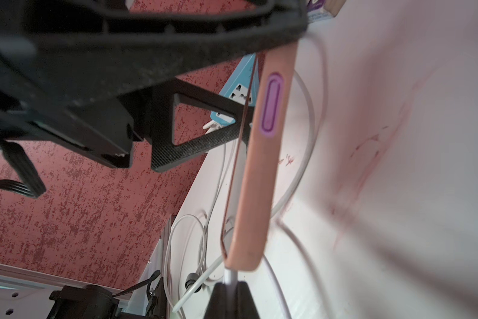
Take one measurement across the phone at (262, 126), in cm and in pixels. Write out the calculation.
Real size ≈ 7.1 cm
Edge pixels: (238, 270), (276, 48)
Size in the image = √((276 − 238)² + (270 − 48)²) = 225 px
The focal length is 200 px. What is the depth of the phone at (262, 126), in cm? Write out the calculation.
Depth = focal length × real size ÷ size in the image = 200 × 7.1 ÷ 225 = 6.3 cm
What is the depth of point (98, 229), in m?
0.575
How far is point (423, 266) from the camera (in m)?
0.087
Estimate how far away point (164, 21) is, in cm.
5.5
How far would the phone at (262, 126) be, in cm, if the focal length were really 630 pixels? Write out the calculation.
Depth = focal length × real size ÷ size in the image = 630 × 7.1 ÷ 225 = 19.9 cm
